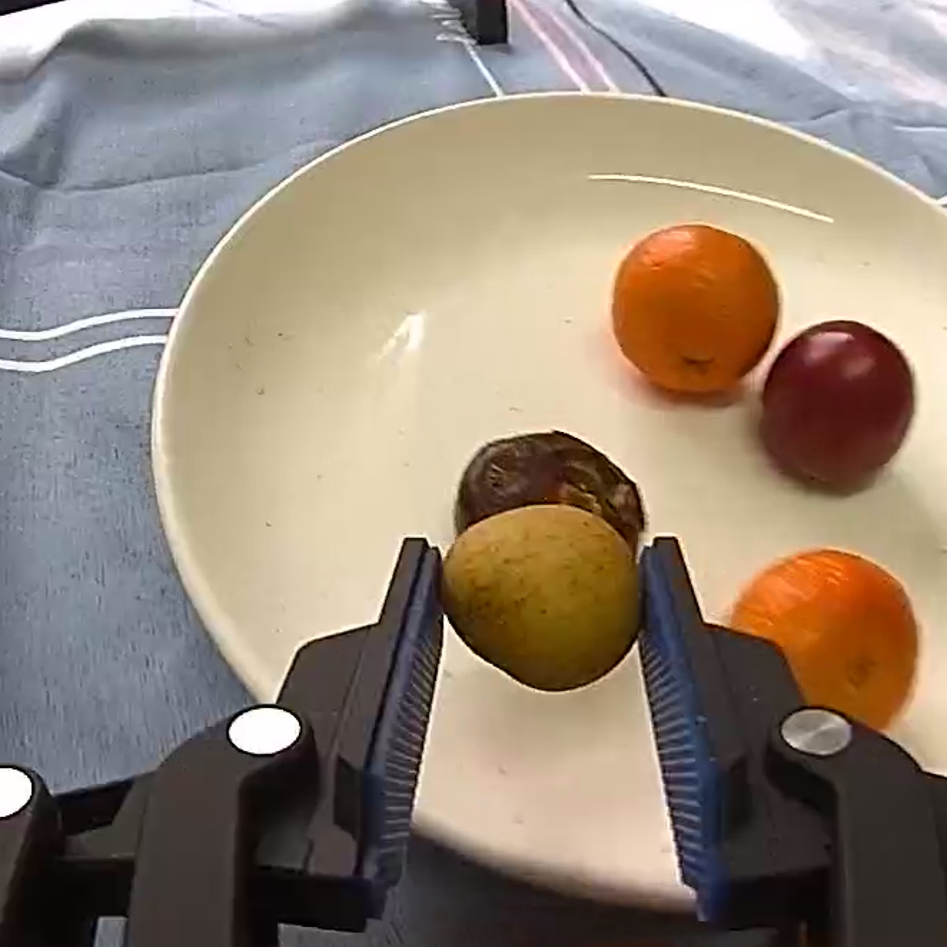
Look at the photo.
- If you crop this photo from the top edge downward, is the dark red fruit at (836, 395) the last of the two to be cut away, compared with the yellow-green fruit at (542, 588)?
= no
- If the yellow-green fruit at (542, 588) were picked up and set down right beside the dark red fruit at (836, 395), would it have moved mostly away from the camera or toward the camera?
= away from the camera
- If the yellow-green fruit at (542, 588) were nudged slightly to the left from the camera's view, would the yellow-green fruit at (542, 588) and the dark red fruit at (836, 395) end up further apart or closer together?
= further apart
- Which of the yellow-green fruit at (542, 588) or the dark red fruit at (836, 395) could be slid left, as the camera sees it, without getting any closer to the other?
= the yellow-green fruit
- If the picture were mirrored top-to-bottom, would the dark red fruit at (836, 395) then sit nearer the top edge than the yellow-green fruit at (542, 588)?
= no
